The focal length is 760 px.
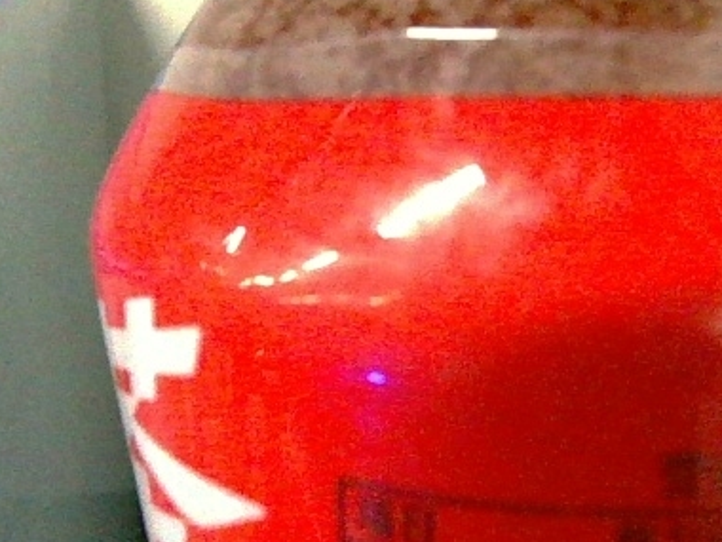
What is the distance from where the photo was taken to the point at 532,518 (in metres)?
0.052

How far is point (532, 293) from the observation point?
0.053 metres

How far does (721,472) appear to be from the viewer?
5.1 centimetres

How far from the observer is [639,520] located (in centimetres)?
5.1

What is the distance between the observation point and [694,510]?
0.051 meters
